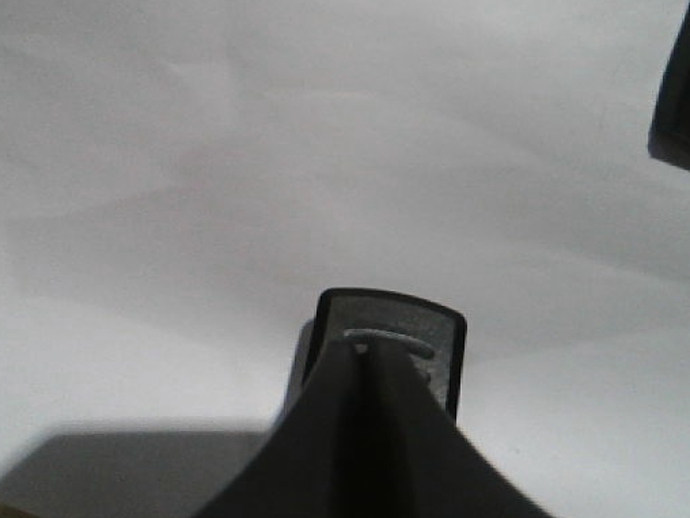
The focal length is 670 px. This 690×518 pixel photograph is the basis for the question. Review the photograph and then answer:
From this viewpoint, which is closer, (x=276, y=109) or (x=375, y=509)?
(x=375, y=509)

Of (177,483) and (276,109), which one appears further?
(276,109)

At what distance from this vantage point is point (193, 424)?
181mm

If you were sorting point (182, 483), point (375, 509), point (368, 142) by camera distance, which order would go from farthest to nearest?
point (368, 142), point (182, 483), point (375, 509)

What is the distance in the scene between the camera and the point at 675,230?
0.204 metres

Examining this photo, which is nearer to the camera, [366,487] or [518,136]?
[366,487]

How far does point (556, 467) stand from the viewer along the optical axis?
18.2 centimetres

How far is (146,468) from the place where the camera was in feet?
0.586

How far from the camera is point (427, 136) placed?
0.209 m

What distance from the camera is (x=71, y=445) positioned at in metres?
0.178

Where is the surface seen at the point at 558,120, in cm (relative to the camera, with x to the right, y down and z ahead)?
(6.7, -4.3, 21.0)

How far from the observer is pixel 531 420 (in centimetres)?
18.5

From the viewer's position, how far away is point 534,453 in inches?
7.19

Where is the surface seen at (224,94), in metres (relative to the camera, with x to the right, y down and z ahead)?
(-0.038, -0.051, 0.209)

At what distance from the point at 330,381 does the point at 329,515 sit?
3.2 cm

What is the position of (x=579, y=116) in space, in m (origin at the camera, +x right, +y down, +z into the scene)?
(0.073, -0.045, 0.210)

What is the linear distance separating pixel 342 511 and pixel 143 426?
0.389ft

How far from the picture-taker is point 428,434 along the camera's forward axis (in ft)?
0.288

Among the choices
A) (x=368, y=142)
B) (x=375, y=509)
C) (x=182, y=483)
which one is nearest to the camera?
(x=375, y=509)

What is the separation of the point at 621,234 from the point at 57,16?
0.186 m

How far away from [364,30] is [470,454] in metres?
0.161

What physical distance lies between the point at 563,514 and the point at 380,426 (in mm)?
102

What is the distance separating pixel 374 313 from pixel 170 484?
0.071 metres
